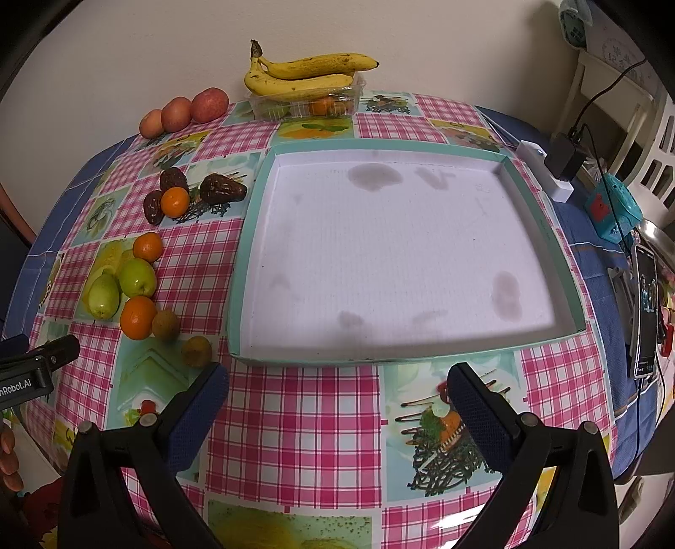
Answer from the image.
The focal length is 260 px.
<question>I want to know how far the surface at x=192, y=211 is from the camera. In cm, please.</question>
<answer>Roughly 26.1cm.</answer>
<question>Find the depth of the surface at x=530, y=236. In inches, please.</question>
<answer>Approximately 8.7in.</answer>
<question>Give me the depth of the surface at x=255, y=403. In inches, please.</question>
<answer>Somewhere near 6.5in.</answer>
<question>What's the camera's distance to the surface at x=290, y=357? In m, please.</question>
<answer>Estimated at 0.180m.</answer>
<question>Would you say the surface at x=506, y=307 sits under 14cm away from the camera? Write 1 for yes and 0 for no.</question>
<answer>0</answer>
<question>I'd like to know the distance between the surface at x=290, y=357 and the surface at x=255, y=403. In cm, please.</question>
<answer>Somewhere around 4.3cm.</answer>
